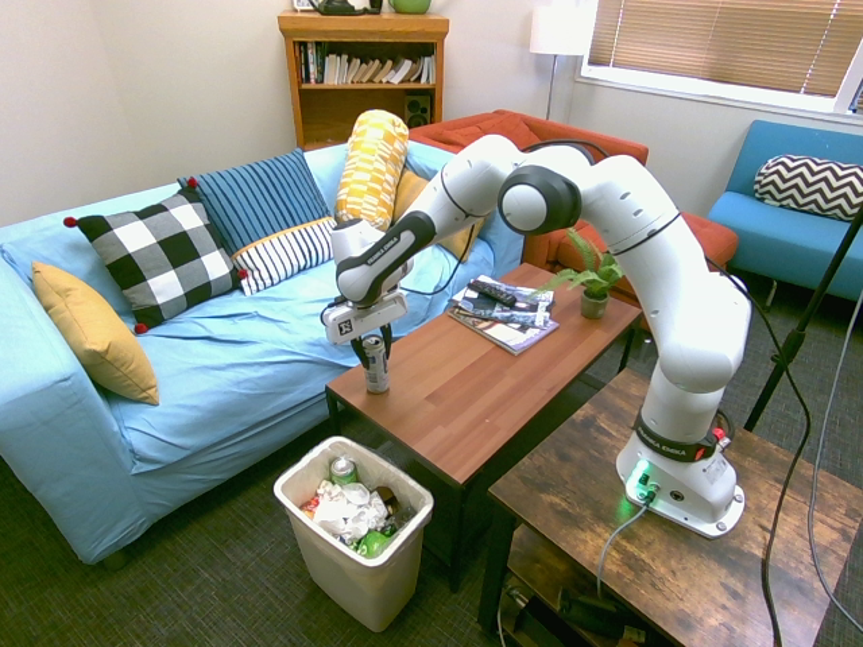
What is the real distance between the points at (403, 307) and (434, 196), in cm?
39.7
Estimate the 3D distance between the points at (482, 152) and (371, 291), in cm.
32.7
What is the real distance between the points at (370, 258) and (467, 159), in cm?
24.8
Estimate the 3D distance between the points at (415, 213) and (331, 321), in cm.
35.9
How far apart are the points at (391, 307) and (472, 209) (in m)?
0.405
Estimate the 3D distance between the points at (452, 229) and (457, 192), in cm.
7.1
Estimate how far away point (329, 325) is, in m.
1.155
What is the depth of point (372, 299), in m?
1.020
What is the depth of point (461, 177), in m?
0.861
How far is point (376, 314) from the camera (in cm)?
121.1
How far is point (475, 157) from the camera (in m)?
0.843
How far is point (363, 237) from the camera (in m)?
1.083
